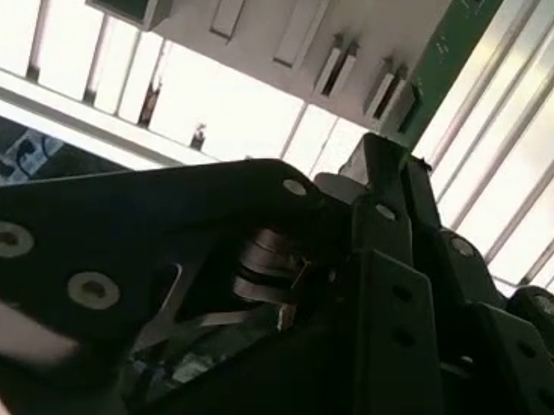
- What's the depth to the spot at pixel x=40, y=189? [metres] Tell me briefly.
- The range from the camera to the spot at pixel x=40, y=189 is 0.088 m.
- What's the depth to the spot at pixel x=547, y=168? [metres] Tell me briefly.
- The range from the camera to the spot at pixel x=547, y=168 is 0.408 m.
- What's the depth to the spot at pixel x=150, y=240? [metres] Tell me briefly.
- The range from the camera to the spot at pixel x=150, y=240 is 0.089 m.
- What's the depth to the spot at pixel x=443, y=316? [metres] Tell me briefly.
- The range from the camera to the spot at pixel x=443, y=316 is 0.112 m.
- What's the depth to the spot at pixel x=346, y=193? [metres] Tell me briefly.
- The range from the camera to the spot at pixel x=346, y=193 is 0.132 m.
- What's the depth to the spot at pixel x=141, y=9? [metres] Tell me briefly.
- The range from the camera to the spot at pixel x=141, y=9 is 0.364 m.
